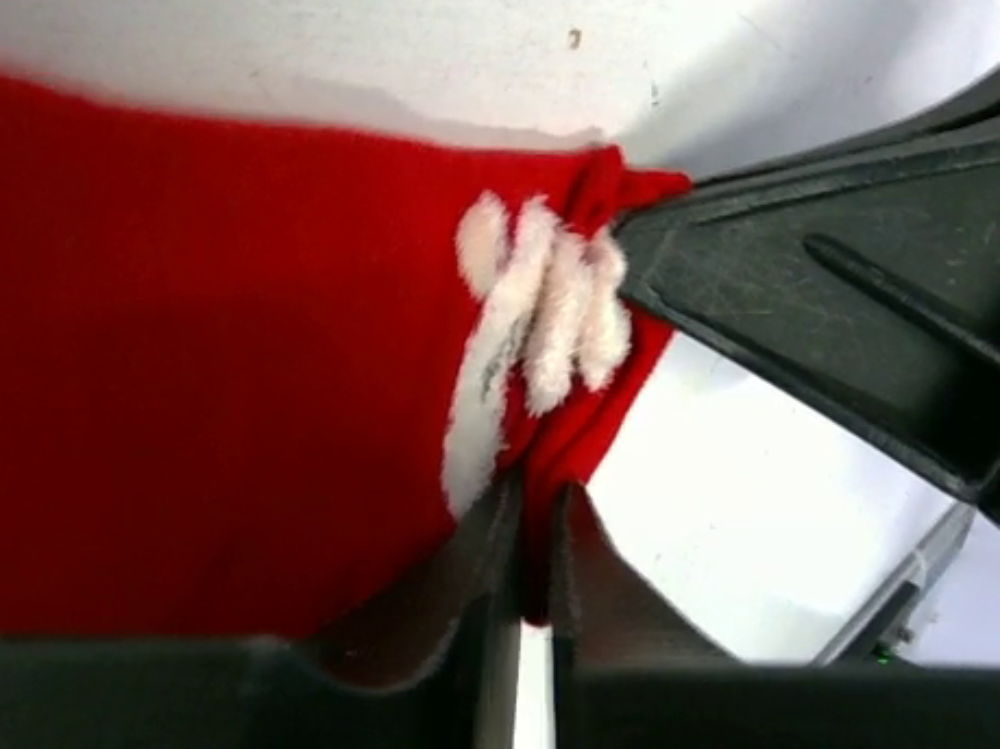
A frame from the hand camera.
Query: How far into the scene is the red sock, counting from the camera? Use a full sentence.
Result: In this image, the depth of the red sock is roughly 10.0 centimeters.
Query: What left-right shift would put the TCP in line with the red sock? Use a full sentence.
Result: Relative to the jaws, the side-to-side position of the red sock is 3.7 centimeters to the left.
